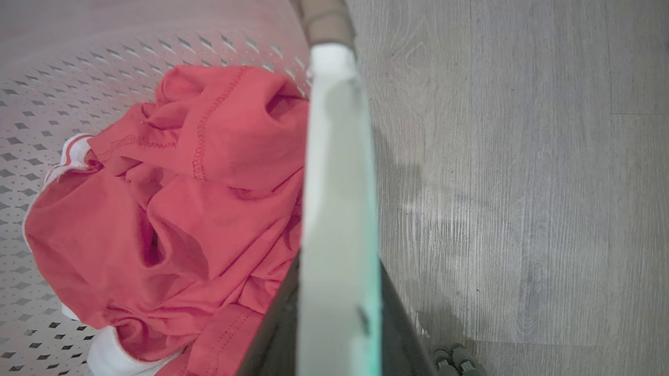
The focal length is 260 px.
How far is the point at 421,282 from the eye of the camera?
34.1 centimetres

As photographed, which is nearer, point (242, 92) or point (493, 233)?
point (242, 92)

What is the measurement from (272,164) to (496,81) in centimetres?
35.5

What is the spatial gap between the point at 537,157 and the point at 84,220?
45.7cm

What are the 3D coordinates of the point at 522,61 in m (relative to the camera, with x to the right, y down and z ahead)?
(0.256, -0.168, 0.335)

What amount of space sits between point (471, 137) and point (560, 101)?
124 mm

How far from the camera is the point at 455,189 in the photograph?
0.340m

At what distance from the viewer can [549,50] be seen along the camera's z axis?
0.330m

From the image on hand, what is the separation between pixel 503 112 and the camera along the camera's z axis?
336mm

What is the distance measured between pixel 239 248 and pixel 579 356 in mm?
439

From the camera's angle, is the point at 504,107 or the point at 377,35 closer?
the point at 504,107

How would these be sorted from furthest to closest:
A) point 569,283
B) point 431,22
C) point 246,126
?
point 431,22 → point 569,283 → point 246,126

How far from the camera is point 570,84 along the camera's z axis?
323 millimetres

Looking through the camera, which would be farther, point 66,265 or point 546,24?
point 546,24

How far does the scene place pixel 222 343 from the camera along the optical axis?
0.140 metres

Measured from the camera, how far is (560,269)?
12.42 inches

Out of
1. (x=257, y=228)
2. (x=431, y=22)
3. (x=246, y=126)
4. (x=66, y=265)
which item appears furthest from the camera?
(x=431, y=22)

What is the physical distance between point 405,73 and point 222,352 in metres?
0.374

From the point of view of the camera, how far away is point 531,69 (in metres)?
0.333

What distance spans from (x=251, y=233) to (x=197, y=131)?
57mm

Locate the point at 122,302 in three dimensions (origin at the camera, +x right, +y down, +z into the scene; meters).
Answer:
(-0.128, 0.071, 0.152)

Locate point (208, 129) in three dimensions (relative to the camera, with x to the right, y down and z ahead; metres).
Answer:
(-0.053, -0.025, 0.111)

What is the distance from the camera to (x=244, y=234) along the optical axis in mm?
136
